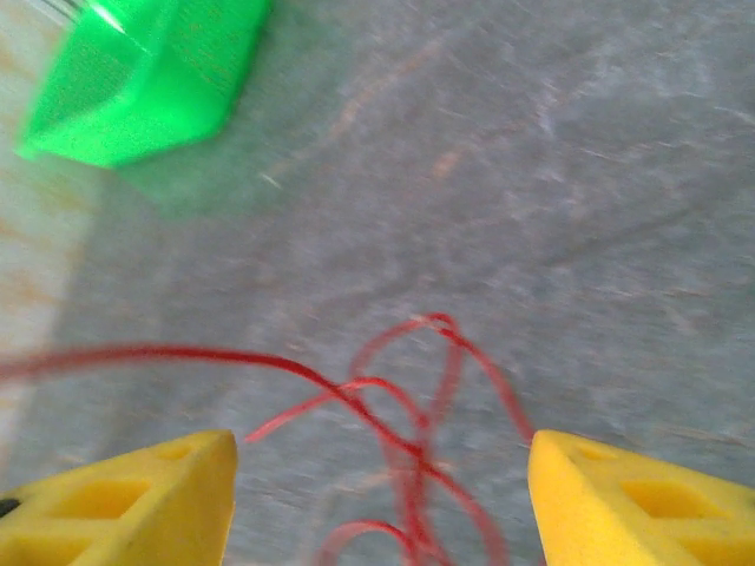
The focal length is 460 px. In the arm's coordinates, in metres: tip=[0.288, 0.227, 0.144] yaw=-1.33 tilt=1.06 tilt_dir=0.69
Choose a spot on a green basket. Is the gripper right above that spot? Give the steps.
Green basket: pixel (148, 73)
Where the gripper would land: (575, 474)
Gap right in the image ≈ -0.255 m
Gap up in the image ≈ 0.310 m
Image right, in the arm's axes = (cos(yaw), sin(yaw)) = (cos(-1.33), sin(-1.33)) = (0.238, -0.971)
Image up, in the arm's axes = (-sin(yaw), cos(yaw)) = (0.971, 0.238)
Move = gap right × image right + gap up × image up = -0.255 × (0.238, -0.971) + 0.310 × (0.971, 0.238) = (0.240, 0.321) m
Target = tip + move = (0.288, 0.227) + (0.240, 0.321) = (0.528, 0.548) m
Distance to move = √(0.240² + 0.321²) = 0.401 m
Lined up (within 0.02 m)? 0.401 ≥ 0.02, so no
